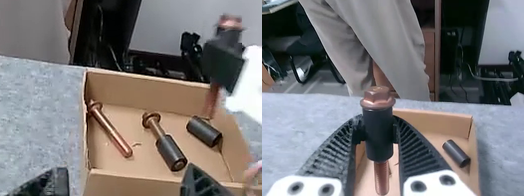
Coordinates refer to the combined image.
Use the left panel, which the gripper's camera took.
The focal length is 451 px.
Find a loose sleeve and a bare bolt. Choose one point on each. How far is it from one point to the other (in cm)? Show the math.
Loose sleeve: at (204, 132), depth ~ 43.9 cm
Bare bolt: at (109, 128), depth ~ 43.7 cm
Offset in the image plane ~ 9.3 cm
Depth offset = 43.9 - 43.7 = 0.2 cm
Total distance = sqrt(offset in the image plane**2 + depth offset**2) = sqrt(9.3**2 + 0.2**2) = 9.3 cm
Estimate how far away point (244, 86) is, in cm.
27.8
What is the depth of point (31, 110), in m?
0.460
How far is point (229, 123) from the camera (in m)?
0.449
